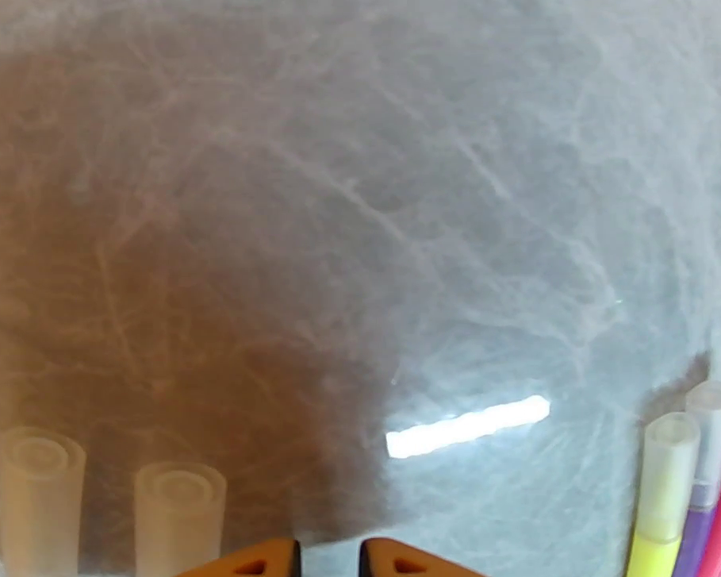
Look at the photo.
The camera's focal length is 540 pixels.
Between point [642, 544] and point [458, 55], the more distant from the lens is point [642, 544].
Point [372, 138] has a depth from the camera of 8 cm.
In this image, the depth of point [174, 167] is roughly 7 cm.
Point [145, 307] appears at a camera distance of 8 cm.
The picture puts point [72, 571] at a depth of 8 cm.
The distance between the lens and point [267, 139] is 8 cm.
